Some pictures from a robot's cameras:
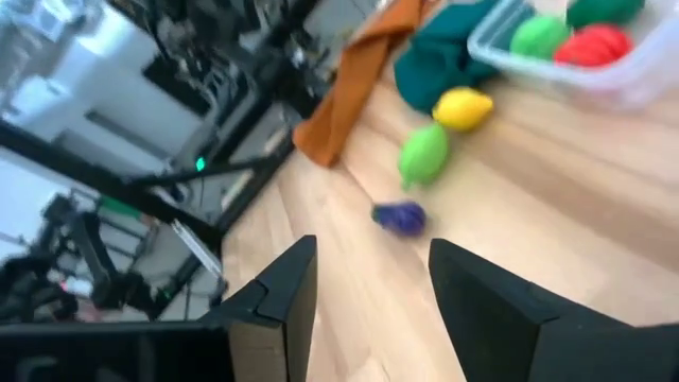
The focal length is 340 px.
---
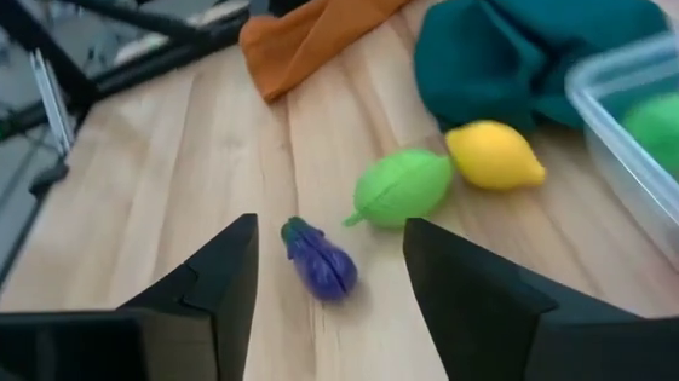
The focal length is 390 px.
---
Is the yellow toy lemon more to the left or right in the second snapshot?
right
